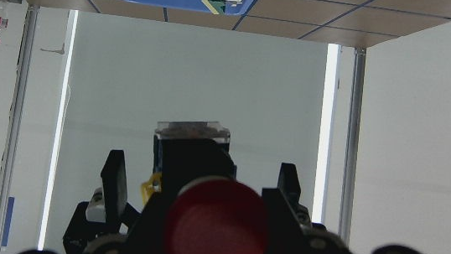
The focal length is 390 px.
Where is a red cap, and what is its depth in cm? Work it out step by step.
Location: (215, 234)
Endpoints: (166, 225), (266, 225)
Size in pixels = 266 - 166 = 100 px
Actual size ~ 3.4 cm
Distance = focal length * actual size / size in pixels = 390 * 3.4 / 100 = 13.3 cm
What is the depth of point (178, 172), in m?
0.165
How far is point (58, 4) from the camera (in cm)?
133.0
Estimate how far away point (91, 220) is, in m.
0.245
